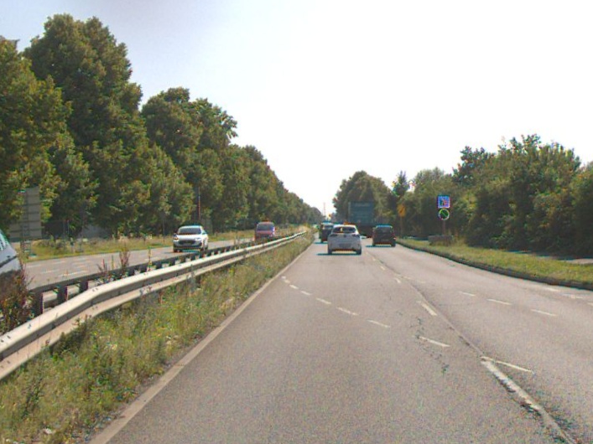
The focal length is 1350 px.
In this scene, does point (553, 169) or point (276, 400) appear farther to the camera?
point (553, 169)

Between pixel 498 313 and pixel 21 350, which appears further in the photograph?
pixel 498 313

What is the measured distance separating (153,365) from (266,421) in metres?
2.91

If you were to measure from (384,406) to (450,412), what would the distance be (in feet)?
1.98

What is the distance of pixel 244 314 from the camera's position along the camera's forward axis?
899 inches

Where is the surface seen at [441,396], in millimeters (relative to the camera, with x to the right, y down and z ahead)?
(1318, 1512, 12216)

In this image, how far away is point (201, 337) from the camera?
58.6 ft

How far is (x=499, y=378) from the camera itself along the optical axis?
13.8m

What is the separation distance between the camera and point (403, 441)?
960 centimetres

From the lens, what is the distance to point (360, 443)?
31.5 feet

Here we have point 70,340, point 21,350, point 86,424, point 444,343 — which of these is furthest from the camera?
point 444,343

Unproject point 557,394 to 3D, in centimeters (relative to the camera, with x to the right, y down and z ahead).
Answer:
(242, 153, 1246)

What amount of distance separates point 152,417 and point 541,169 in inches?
2528

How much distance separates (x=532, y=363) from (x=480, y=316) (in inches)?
296

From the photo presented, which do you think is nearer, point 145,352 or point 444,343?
point 145,352

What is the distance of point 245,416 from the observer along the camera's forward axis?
1074 cm

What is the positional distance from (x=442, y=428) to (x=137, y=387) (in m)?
3.20

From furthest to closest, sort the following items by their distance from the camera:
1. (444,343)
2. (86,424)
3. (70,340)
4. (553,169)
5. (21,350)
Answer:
(553,169) > (444,343) > (70,340) > (21,350) > (86,424)

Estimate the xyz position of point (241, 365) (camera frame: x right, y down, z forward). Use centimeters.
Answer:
(-59, 146, 1454)

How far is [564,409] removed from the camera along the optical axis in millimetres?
11388

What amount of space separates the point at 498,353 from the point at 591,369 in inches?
69.4

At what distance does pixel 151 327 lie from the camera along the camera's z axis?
622 inches

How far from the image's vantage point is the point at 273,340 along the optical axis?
17.7m
